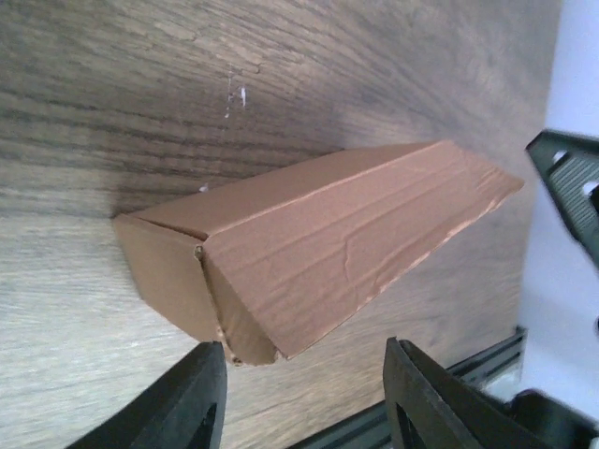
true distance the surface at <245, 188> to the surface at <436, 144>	12 centimetres.
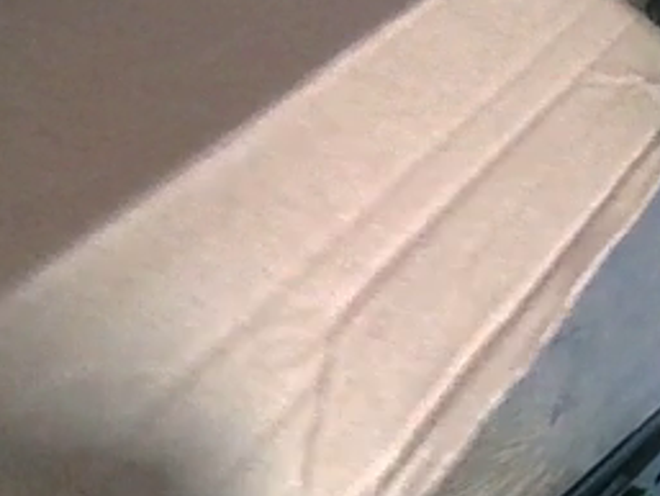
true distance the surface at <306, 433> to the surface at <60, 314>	3 centimetres.
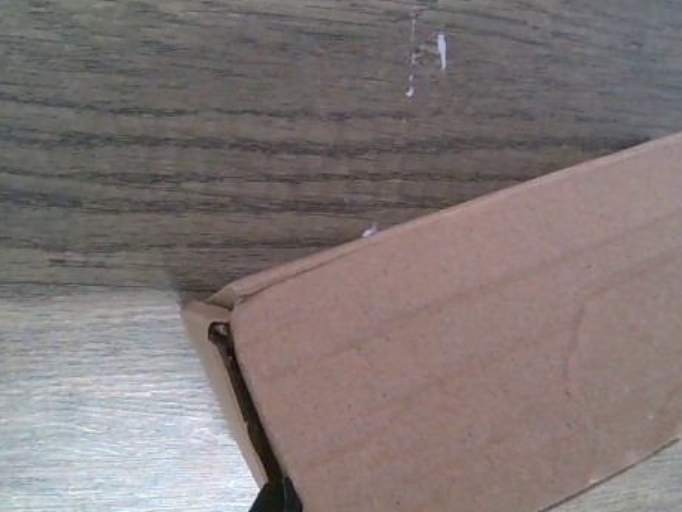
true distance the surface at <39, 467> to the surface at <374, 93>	15 centimetres.
